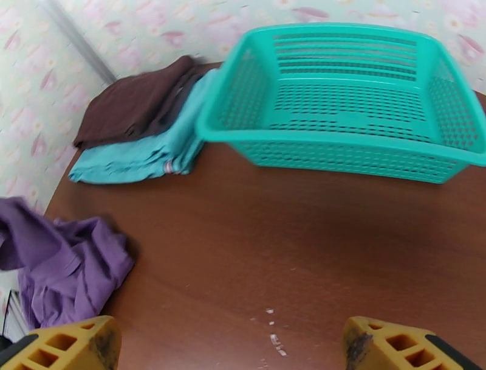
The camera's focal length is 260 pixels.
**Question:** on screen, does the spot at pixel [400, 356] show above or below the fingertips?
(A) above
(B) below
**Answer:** B

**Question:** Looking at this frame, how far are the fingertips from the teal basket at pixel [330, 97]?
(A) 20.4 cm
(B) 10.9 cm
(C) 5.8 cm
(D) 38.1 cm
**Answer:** D

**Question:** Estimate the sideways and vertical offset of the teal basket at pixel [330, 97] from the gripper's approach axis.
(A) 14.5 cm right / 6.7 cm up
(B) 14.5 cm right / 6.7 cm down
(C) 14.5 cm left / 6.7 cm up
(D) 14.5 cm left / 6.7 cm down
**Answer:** A

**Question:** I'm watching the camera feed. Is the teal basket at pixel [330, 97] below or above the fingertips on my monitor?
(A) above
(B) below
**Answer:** A

